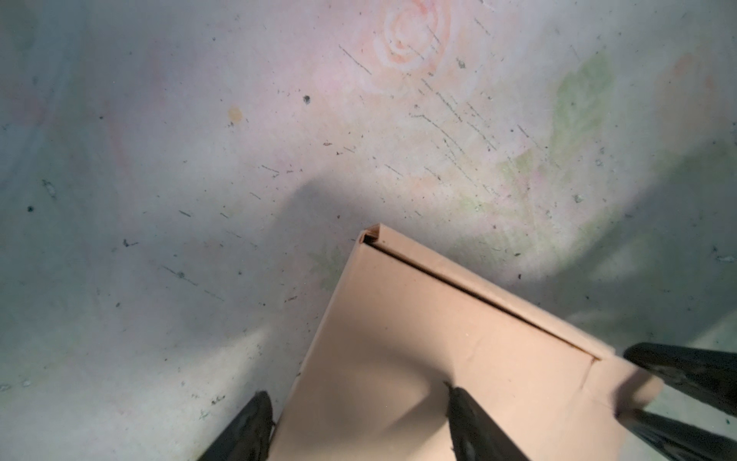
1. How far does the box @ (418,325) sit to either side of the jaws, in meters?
Right 0.02 m.
